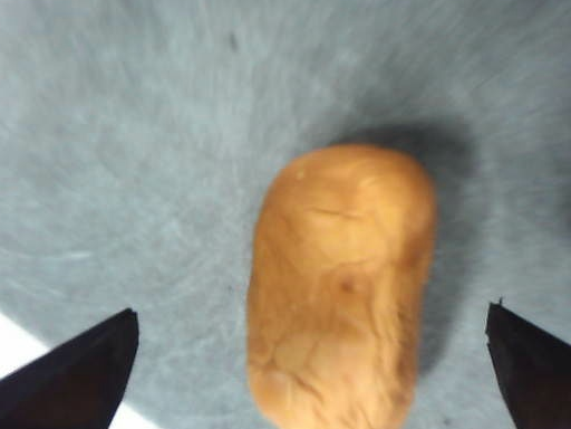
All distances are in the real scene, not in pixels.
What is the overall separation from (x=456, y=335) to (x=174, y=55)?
0.13m

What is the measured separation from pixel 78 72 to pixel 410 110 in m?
0.12

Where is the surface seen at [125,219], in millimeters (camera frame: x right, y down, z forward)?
(-58, 2, 187)

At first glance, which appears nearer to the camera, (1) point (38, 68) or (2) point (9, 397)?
(2) point (9, 397)

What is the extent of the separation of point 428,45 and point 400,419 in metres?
0.11

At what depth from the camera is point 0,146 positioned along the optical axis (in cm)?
19.4

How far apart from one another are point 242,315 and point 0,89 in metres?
0.12

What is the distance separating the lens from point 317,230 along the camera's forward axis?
0.12 metres

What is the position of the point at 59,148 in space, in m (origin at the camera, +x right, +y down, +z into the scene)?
(-0.082, -0.024, 0.188)

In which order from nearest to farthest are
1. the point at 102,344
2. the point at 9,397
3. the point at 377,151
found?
the point at 9,397 → the point at 102,344 → the point at 377,151

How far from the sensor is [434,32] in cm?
14.9

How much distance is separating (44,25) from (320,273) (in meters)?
0.14

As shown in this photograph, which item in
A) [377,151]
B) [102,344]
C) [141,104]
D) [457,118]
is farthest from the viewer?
[141,104]

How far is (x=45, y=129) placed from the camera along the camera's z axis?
18.7 cm

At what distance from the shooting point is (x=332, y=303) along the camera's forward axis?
12.3cm

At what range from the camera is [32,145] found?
0.19m

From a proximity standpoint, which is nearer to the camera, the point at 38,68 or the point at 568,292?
the point at 568,292

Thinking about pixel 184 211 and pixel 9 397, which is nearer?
pixel 9 397

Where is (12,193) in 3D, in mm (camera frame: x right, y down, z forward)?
(-103, -8, 196)

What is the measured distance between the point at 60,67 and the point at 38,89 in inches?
0.49

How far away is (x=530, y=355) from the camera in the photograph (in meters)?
0.10

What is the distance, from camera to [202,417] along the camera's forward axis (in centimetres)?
19.6

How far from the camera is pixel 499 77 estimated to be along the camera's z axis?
147mm
